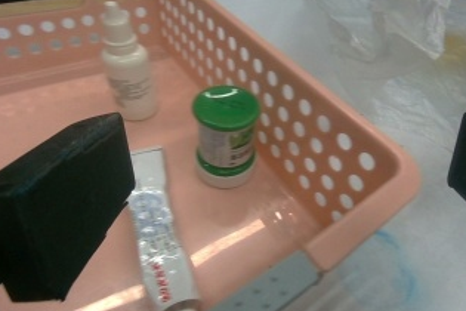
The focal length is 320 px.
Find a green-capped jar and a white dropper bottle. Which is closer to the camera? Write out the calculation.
Green-capped jar: pixel (225, 105), depth ≈ 18.7 cm
White dropper bottle: pixel (123, 55), depth ≈ 21.2 cm
Depths: 18.7 < 21.2
Closer to the camera: green-capped jar
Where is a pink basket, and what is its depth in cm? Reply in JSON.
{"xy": [335, 181], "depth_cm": 17.3}
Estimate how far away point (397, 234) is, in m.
0.204
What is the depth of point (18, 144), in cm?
21.9
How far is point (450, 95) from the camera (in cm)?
31.8
